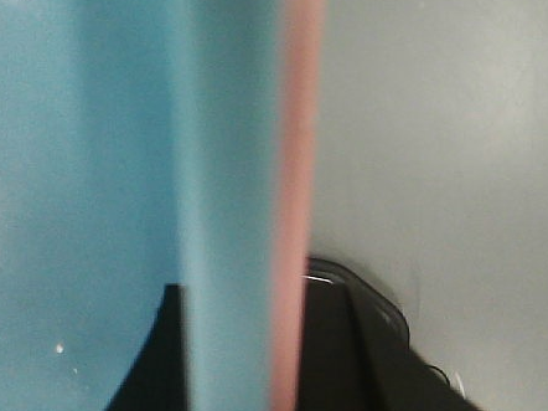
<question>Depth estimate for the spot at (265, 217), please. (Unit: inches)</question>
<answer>5.7in</answer>
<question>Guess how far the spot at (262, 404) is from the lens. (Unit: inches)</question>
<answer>3.3in</answer>
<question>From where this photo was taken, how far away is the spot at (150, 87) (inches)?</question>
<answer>6.8in</answer>
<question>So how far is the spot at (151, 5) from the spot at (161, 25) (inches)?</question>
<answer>0.2in</answer>
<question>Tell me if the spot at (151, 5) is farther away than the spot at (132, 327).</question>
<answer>no</answer>
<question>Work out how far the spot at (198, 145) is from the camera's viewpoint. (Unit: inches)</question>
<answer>6.9in</answer>
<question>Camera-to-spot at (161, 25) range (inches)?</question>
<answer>6.7in</answer>
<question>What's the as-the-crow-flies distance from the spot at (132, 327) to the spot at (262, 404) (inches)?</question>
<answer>4.6in</answer>
